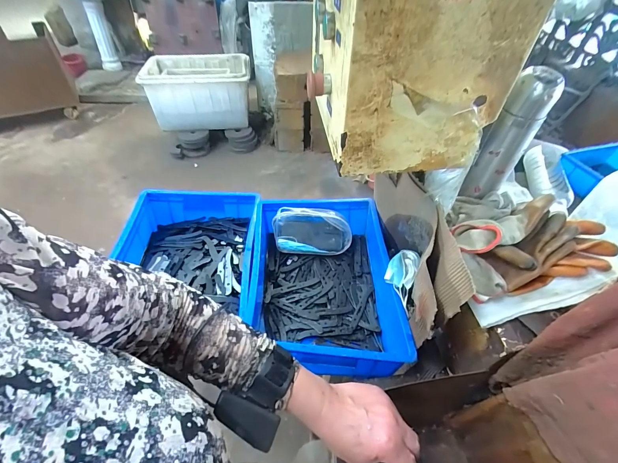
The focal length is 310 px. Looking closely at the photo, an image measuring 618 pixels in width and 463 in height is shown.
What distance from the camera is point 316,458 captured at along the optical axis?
1.467 ft

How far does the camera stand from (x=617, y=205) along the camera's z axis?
0.48m

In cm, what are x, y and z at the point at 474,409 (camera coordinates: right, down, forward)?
(23.6, 25.4, 43.8)

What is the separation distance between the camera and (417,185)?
567 millimetres

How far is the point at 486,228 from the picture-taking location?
0.47 m

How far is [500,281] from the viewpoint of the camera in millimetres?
428

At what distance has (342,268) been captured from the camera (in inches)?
31.34

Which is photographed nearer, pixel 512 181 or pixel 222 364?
pixel 222 364

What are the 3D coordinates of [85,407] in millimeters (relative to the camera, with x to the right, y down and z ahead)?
(-119, 94, 163)

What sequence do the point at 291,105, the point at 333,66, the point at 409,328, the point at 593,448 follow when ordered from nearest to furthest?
the point at 593,448, the point at 333,66, the point at 409,328, the point at 291,105

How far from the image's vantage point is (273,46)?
2.31 m

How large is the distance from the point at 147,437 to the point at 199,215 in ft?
2.37

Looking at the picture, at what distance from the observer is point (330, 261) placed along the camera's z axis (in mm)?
808

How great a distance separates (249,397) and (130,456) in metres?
0.18

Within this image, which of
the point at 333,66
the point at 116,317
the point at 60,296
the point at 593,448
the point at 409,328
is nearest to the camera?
the point at 60,296

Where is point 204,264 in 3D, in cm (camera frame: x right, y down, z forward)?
(-24.8, 7.9, 72.8)

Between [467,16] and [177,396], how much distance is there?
0.43 m

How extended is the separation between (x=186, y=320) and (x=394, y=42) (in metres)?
0.36

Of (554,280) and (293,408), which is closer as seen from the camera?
(293,408)

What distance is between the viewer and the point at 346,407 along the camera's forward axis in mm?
351

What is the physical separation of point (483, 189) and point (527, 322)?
0.753 ft

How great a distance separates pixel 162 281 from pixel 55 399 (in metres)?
0.17

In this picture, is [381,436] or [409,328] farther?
[409,328]
